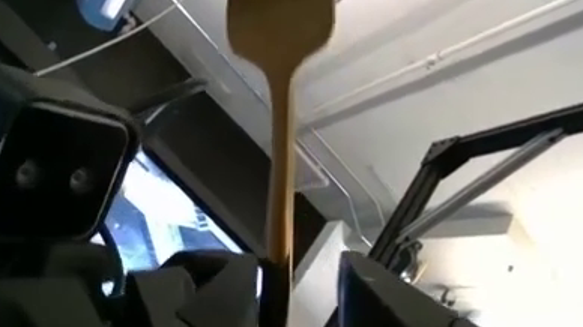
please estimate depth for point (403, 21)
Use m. Roughly 2.42 meters.
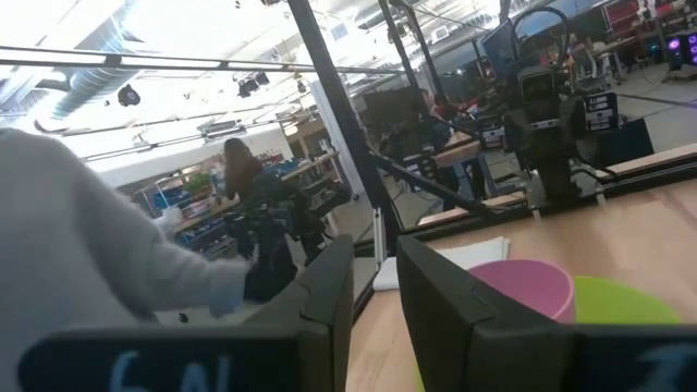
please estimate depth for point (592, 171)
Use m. Roughly 0.68 meters.
